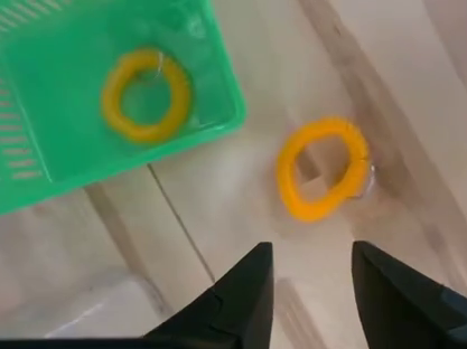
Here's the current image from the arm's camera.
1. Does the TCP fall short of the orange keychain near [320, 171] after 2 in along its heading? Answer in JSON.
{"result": true}
